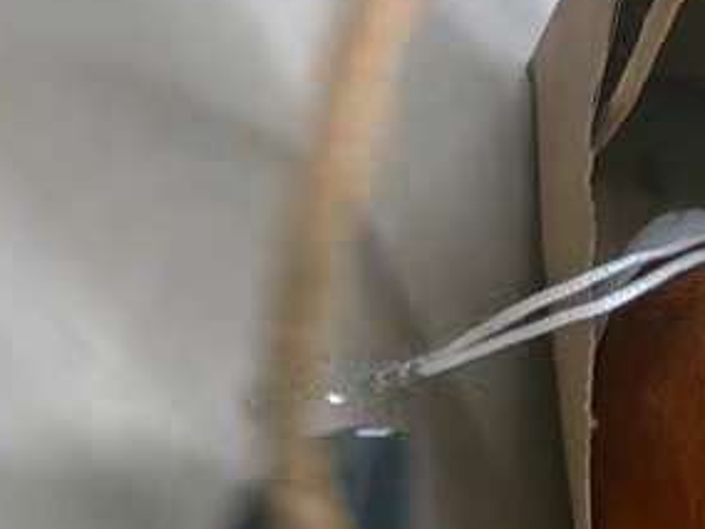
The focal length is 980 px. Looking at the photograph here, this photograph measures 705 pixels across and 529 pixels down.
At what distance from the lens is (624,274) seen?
16.0cm

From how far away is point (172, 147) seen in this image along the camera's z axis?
0.518 ft

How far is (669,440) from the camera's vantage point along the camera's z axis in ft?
0.487

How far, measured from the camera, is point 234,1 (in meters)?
0.177
